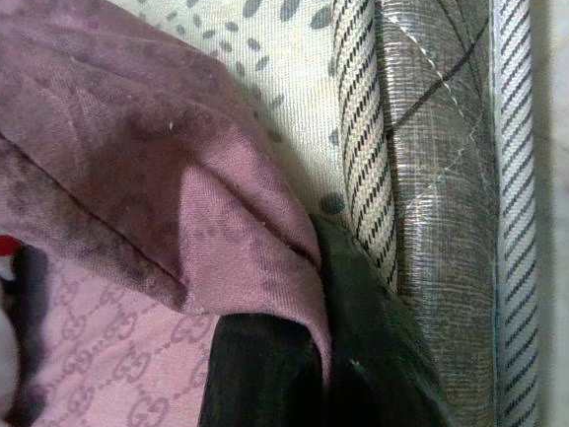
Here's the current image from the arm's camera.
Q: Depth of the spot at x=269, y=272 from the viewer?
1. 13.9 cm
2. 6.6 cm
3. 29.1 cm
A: 2
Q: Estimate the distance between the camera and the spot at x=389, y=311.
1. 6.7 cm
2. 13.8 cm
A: 1
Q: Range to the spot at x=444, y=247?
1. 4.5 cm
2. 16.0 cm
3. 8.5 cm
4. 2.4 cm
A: 3
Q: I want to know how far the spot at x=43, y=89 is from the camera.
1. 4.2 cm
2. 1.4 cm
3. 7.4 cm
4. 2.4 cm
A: 3
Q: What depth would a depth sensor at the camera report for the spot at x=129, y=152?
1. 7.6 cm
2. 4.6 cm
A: 1
